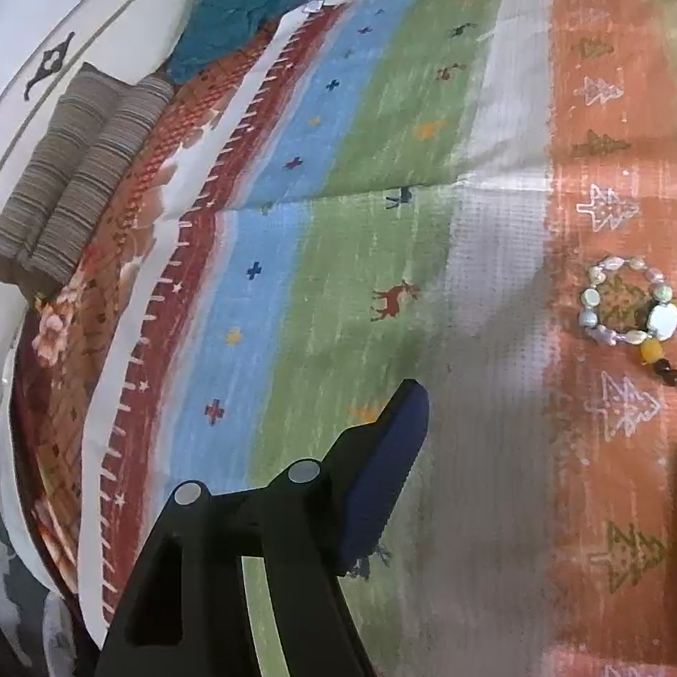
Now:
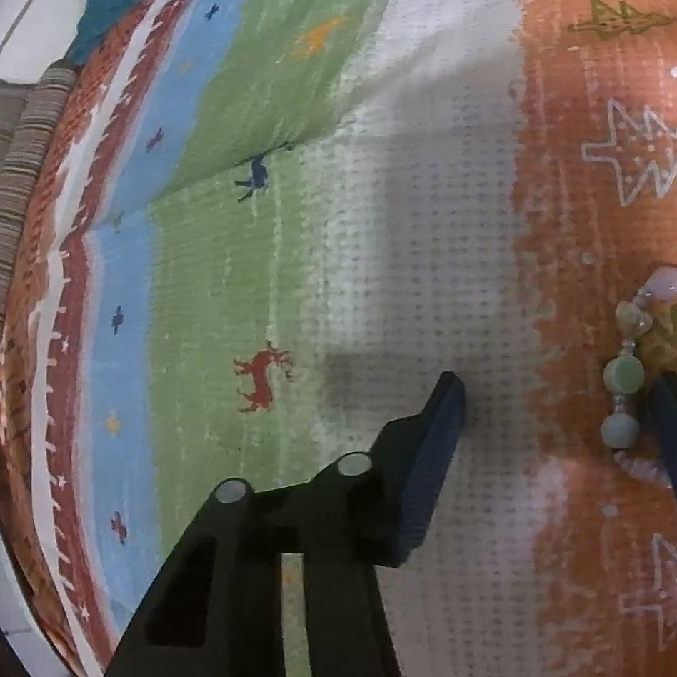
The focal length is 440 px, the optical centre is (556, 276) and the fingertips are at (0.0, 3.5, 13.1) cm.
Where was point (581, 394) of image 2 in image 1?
[570, 304]
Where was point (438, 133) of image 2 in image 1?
[508, 191]
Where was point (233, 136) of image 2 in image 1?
[373, 174]
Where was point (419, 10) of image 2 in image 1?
[493, 125]
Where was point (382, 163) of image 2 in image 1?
[480, 200]
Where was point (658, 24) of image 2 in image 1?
[620, 148]
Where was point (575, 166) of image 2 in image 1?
[573, 213]
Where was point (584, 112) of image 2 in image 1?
[579, 189]
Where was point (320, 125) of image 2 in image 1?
[440, 178]
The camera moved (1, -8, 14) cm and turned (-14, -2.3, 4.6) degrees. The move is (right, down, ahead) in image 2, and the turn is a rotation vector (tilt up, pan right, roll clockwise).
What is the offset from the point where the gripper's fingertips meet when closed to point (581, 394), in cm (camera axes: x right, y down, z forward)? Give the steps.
Match in image 1: (570, 304)
Lens distortion: small
Without the rotation = (570, 304) rotated by (14, 2.3, -4.6) degrees = (586, 194)
Shift in y = 194 - 394 = -200 px
Pixels from centre = 194 - 276 = -82 px
Depth = (focal length * move down - pixels from centre * move ahead) / shift = (440 * (-8) - (-82) * 14) / (-200) = (-3520 - (-1148)) / (-200) = -2372 / (-200) = 11.9 cm
Right of the camera = (x - centre x) * depth / focal length = (581 - 556) * 11.9 / 440 = 0.7 cm
Down from the camera = (y - centre y) * depth / focal length = (394 - 276) * 11.9 / 440 = 3.2 cm
From the fingertips = (right, down, depth) - fingertips = (0.7, 3.2, 11.9) - (0.0, 3.5, 13.1) = (0.7, -0.3, -1.2) cm
Would the fingertips close on that exact spot? yes
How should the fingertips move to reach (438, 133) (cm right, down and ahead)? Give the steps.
Match in image 1: (508, 191)
Lens distortion: small
Without the rotation = (508, 191) rotated by (14, 2.3, -4.6) degrees = (511, 76)
Shift in x = 511 - 438 = 73 px
Pixels from centre = 511 - 556 = -45 px
Depth = (focal length * move right - pixels from centre * move ahead) / shift = (440 * 1 - (-45) * 14) / 73 = (440 - (-630)) / 73 = 1070 / 73 = 14.7 cm
Right of the camera ~ -4.2 cm
Down from the camera ~ -5.1 cm
From the fingertips = (right, down, depth) - fingertips = (-4.2, -5.1, 14.7) - (0.0, 3.5, 13.1) = (-4.2, -8.6, 1.6) cm
Would the fingertips close on that exact spot? no
